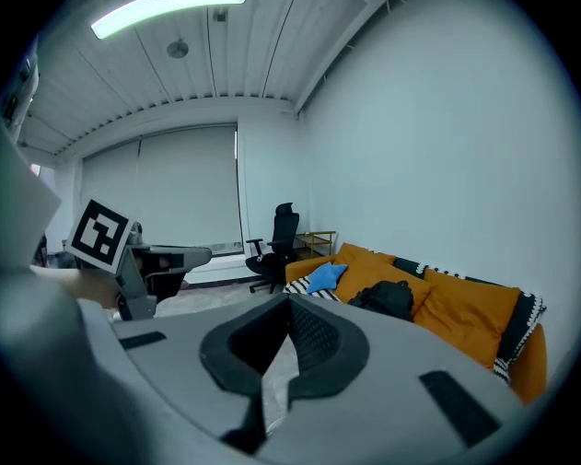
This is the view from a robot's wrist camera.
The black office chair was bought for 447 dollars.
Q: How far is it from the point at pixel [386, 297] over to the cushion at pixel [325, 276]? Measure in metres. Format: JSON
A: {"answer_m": 0.52}
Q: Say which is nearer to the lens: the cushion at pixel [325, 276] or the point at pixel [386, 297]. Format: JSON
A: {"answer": "point at pixel [386, 297]"}
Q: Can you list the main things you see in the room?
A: I see an orange sofa with cushions, a blue pillow, a dark crumpled item, a black office chair, a window with a pale blind, a ceiling light and a black-and-white square marker.
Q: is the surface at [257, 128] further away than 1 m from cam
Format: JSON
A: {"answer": true}
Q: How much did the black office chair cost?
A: The black office chair cost 447 dollars.
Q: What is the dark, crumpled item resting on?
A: The dark, crumpled item is resting on the orange sofa.
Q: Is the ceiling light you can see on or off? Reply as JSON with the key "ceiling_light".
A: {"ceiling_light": "on"}
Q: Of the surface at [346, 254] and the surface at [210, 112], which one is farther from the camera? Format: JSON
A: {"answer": "surface at [210, 112]"}
